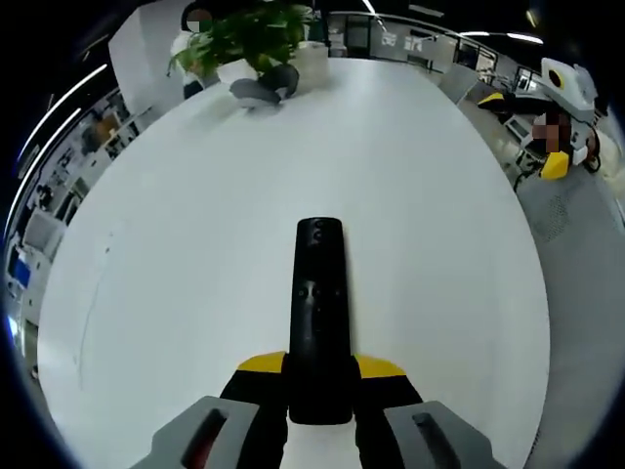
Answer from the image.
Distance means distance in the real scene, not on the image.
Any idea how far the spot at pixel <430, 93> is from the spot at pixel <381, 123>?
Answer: 39.0 cm.
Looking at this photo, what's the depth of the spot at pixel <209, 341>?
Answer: 13.5 cm.
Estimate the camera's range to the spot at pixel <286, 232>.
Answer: 18.4 cm.
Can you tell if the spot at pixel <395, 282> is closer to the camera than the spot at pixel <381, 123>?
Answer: Yes.
